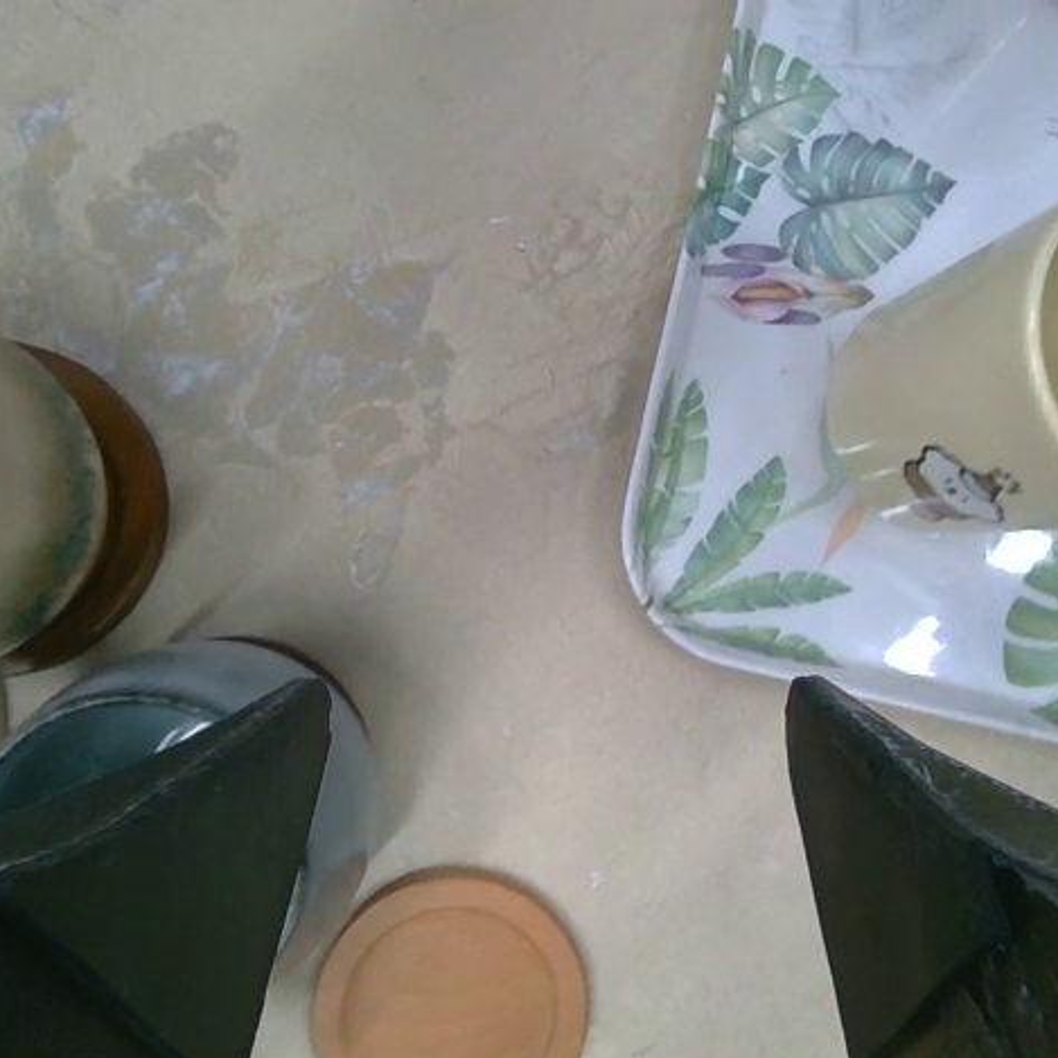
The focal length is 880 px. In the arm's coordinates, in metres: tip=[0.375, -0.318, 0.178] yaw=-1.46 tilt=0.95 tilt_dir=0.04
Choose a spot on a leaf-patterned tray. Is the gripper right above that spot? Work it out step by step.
Leaf-patterned tray: pixel (887, 134)
Going straight down, the gripper lands at: (530, 674)
Error right in the picture ≈ 0.130 m
Error up in the picture ≈ 0.199 m
Picture right, in the arm's axes = (cos(yaw), sin(yaw)) = (cos(-1.46), sin(-1.46)) = (0.111, -0.994)
Picture up, in the arm's axes = (-sin(yaw), cos(yaw)) = (0.994, 0.111)
Move = error right × picture right + error up × picture up = 0.130 × (0.111, -0.994) + 0.199 × (0.994, 0.111) = (0.212, -0.107) m
New position = tip + move = (0.375, -0.318) + (0.212, -0.107) = (0.587, -0.425) m
Length of the move = √(0.212² + (-0.107)²) = 0.237 m
Lined up (within 0.02 m)? 0.237 ≥ 0.02, so no
